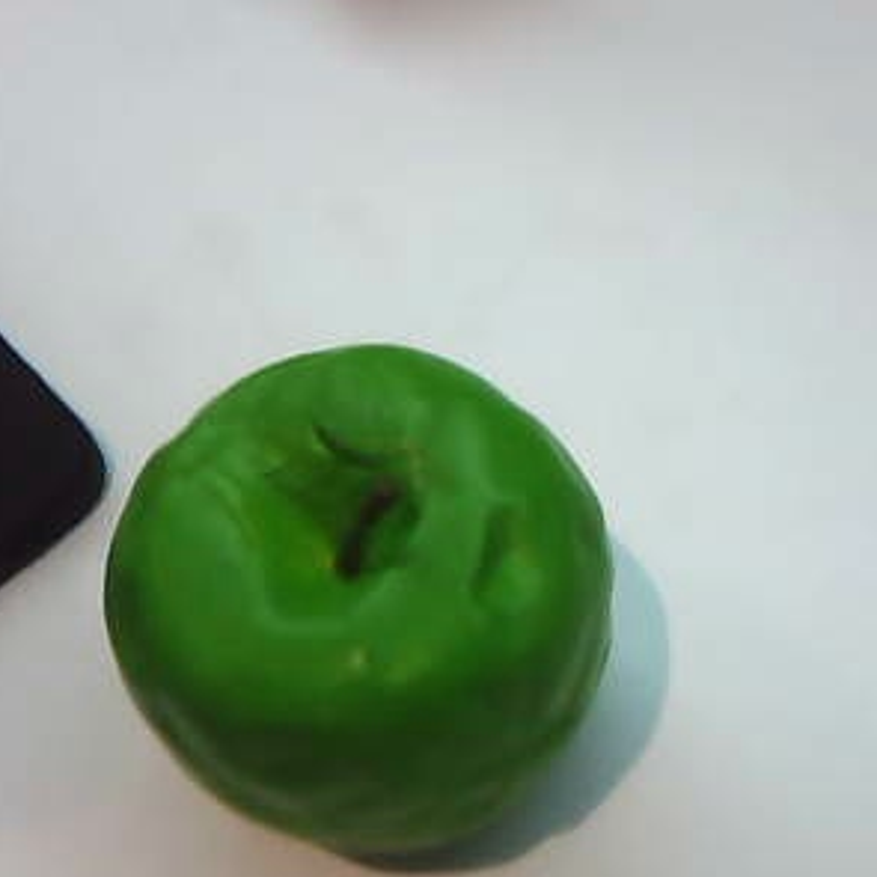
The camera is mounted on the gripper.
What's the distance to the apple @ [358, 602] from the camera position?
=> 196 mm
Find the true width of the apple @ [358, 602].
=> 79 mm
